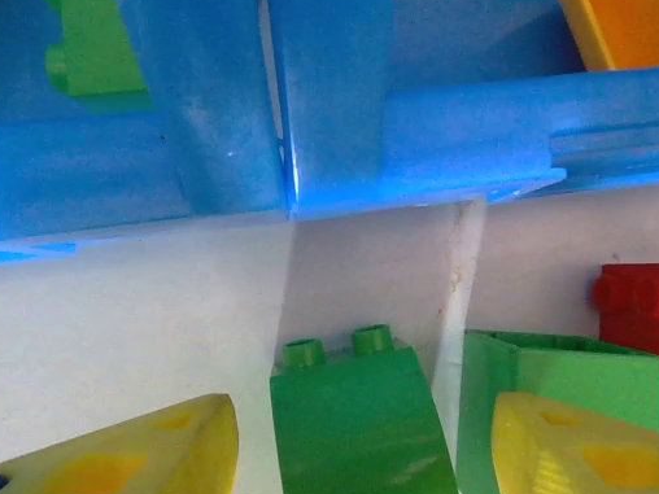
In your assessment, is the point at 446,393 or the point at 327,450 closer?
the point at 327,450

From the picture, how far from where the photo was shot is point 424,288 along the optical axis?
12.5cm

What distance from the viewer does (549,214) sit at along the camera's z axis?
0.420 ft

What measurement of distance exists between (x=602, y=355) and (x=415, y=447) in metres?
0.04

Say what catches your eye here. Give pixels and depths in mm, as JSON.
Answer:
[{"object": "green lego", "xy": [353, 438], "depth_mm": 99}]

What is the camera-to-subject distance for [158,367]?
12.1 cm

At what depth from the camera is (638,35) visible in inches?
4.00

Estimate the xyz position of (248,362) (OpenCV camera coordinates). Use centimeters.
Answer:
(-1.9, 2.7, 12.2)

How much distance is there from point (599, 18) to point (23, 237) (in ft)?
0.39

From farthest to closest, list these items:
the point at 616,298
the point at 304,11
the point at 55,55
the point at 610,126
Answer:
the point at 616,298 → the point at 55,55 → the point at 610,126 → the point at 304,11

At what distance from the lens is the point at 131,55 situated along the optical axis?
0.306ft

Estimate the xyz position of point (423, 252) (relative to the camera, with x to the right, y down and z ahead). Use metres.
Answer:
(0.023, 0.001, 0.126)

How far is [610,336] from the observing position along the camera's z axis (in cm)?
12.1

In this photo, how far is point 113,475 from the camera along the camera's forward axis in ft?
0.25

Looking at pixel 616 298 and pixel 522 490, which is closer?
pixel 522 490

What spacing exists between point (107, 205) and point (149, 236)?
58 mm

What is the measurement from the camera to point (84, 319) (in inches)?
4.73
